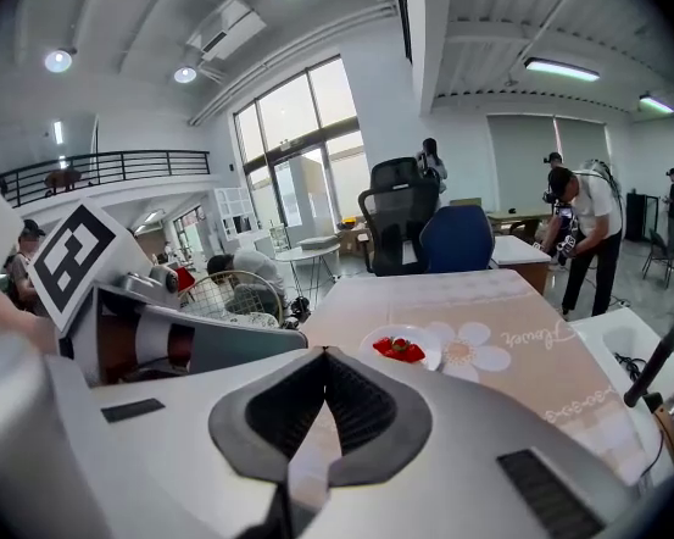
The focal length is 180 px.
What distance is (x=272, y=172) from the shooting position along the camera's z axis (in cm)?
413.5

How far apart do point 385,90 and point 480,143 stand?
203.8 cm

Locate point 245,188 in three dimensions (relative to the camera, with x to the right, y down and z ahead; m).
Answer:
(-2.194, -1.941, 3.871)

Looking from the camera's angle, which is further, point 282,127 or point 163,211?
point 163,211

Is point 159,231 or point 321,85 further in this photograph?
point 159,231

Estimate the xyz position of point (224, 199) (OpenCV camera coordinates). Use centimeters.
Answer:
(-237.9, -147.3, 334.3)

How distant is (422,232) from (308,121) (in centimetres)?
412.6

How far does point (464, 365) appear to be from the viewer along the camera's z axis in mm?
266

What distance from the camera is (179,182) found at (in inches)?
137.95

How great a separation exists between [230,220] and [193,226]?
287.3 cm

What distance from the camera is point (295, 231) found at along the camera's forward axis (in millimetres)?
3212

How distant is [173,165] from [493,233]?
20.819 ft

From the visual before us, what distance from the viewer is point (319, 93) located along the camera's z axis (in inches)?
124.34

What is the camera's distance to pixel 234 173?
4216 mm

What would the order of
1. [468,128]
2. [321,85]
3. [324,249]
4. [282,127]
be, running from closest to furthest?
[324,249]
[468,128]
[321,85]
[282,127]

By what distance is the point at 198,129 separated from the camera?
381.9cm

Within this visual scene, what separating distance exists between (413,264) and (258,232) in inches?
142.97

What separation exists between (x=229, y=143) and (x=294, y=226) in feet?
11.516

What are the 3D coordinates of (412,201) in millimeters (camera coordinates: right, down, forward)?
(472, -412, 1057)

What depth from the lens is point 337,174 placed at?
12.727 feet

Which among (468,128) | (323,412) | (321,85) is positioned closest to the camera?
(323,412)

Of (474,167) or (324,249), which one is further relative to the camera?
(474,167)

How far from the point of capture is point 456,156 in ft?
8.897
